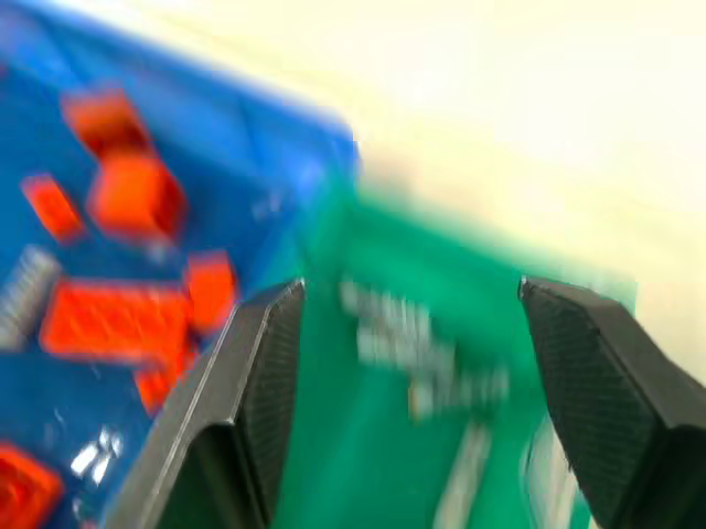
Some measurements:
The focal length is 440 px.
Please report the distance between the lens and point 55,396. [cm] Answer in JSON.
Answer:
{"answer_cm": 19.2}
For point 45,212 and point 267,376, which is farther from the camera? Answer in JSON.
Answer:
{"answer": "point 45,212"}
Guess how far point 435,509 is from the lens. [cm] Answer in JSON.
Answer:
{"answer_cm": 18.0}
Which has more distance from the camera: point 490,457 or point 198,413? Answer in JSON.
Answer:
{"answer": "point 490,457"}
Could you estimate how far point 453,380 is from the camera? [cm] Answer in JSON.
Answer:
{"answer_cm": 19.6}
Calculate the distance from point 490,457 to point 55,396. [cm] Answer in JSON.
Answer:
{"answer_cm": 19.2}
